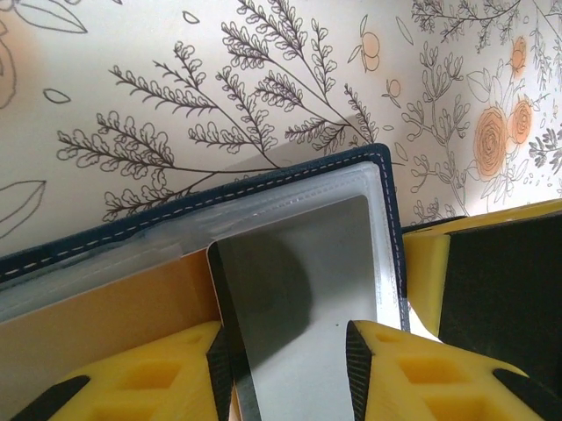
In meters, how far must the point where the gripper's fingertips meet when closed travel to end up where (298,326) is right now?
0.01

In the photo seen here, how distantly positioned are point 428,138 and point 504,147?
0.08m

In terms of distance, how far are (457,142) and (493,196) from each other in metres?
0.05

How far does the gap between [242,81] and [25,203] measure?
61 mm

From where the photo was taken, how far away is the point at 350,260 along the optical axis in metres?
0.11

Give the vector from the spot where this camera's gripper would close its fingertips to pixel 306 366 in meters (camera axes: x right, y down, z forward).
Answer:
(0.005, 0.015, 0.014)

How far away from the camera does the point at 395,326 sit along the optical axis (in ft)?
0.41

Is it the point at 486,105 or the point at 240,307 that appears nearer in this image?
the point at 240,307

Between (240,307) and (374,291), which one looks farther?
(374,291)

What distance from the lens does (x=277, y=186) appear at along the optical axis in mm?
98

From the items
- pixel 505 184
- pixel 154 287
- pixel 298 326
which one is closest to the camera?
pixel 154 287

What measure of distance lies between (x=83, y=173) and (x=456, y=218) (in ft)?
0.54

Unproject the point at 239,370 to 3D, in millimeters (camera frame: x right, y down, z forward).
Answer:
(-13, 45, 95)

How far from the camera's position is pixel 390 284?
0.12 m

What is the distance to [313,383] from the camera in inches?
4.33

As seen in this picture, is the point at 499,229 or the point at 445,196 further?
the point at 445,196

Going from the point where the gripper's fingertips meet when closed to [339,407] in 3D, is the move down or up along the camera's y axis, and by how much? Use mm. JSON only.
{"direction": "down", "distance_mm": 34}

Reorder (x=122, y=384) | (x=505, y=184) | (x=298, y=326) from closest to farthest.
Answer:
(x=122, y=384)
(x=298, y=326)
(x=505, y=184)

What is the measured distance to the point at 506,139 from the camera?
0.659 feet

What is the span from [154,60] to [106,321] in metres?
0.06

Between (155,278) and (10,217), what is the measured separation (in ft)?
0.11

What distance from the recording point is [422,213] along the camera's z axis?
159 millimetres

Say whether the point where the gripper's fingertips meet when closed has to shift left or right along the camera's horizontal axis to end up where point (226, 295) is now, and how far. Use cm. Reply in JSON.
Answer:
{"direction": "left", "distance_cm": 1.7}

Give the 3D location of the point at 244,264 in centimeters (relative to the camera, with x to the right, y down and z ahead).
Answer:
(-1.1, 1.5, 9.4)

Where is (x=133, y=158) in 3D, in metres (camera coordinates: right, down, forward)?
(-0.037, -0.013, 0.083)

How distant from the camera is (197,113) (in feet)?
0.30

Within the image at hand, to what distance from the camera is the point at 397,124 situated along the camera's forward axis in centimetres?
14.0
